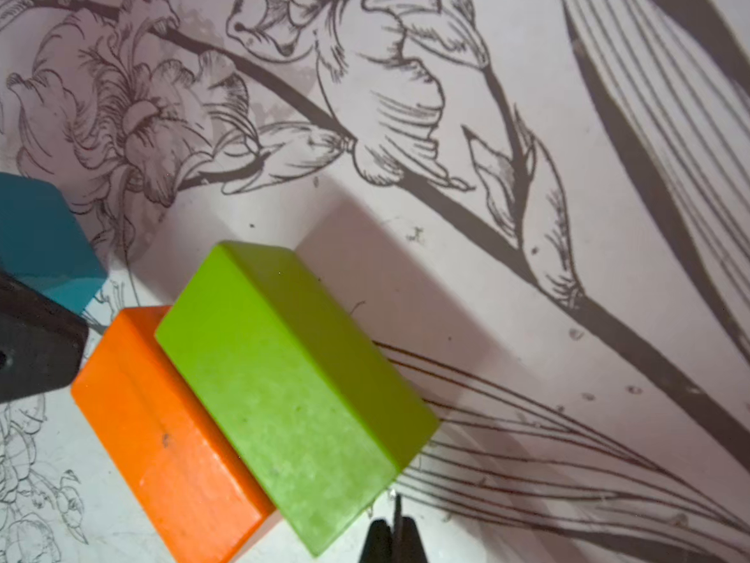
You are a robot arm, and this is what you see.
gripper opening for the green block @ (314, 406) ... 0.038 m
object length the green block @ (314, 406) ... 0.060 m
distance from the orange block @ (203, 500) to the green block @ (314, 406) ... 0.037 m
